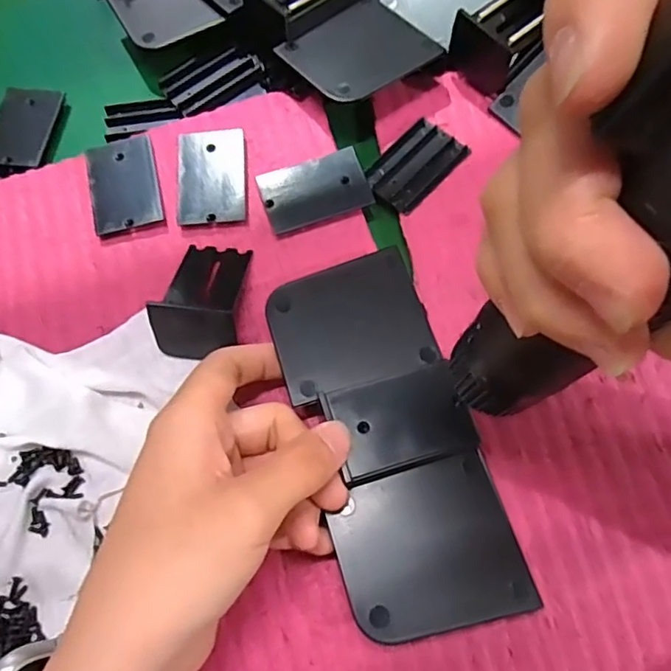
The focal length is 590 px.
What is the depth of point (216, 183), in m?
0.308
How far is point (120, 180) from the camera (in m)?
0.311
